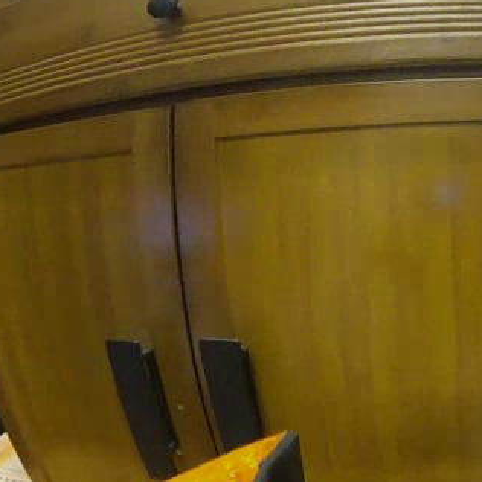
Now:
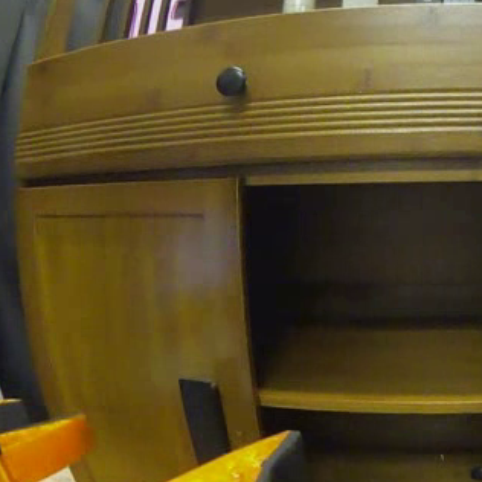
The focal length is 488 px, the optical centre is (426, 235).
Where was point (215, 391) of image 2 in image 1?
[149, 354]
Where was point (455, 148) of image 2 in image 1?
[412, 56]
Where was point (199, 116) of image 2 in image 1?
[131, 45]
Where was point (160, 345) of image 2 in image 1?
[90, 303]
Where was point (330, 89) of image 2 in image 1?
[271, 2]
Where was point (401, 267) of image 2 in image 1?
hidden
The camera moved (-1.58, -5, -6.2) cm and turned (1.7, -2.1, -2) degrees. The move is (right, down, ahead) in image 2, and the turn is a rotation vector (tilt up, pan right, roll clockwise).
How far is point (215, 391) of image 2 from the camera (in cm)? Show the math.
Same point in image 1: (149, 354)
Lens distortion: too large to triangulate
Depth: about 37.7 cm
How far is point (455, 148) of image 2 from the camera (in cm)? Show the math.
Same point in image 1: (412, 56)
Lens distortion: too large to triangulate
Depth: about 37.2 cm
